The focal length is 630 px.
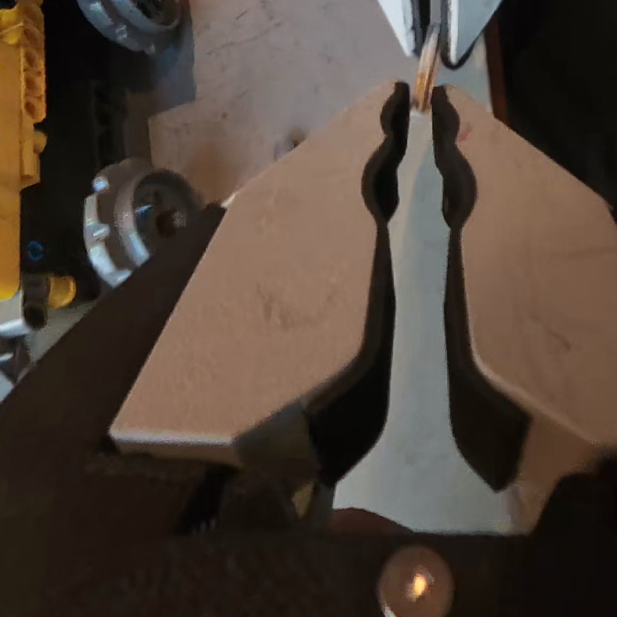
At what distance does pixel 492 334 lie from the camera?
0.248 ft

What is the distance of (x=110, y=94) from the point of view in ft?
0.637

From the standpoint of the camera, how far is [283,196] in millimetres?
98

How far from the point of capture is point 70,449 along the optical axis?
2.93 inches

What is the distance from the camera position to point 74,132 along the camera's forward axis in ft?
0.613

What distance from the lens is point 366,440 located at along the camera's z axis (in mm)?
81
